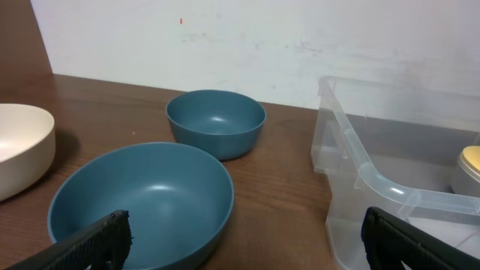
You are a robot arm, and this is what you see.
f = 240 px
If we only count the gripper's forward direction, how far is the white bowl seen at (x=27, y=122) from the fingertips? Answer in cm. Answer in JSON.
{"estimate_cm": 24.8}
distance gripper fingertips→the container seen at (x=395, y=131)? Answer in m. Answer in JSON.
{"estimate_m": 0.423}
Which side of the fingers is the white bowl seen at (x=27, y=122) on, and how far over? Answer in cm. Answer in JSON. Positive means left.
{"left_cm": 30.8}
